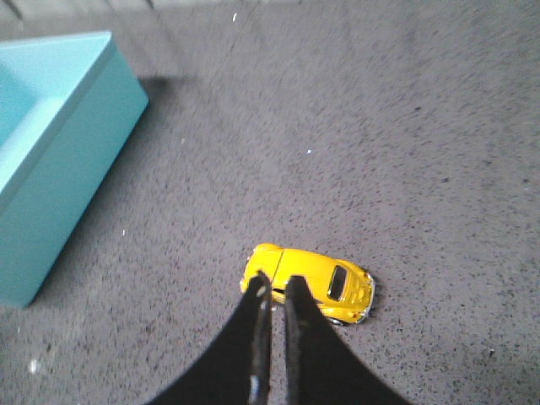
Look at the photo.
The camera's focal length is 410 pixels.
Which sideways direction, right or left, would bring the gripper nearer to the yellow beetle as the camera sees it?
=> right
To grab the blue box at pixel [73, 100], should the gripper move toward the right or left side of the image?
=> left
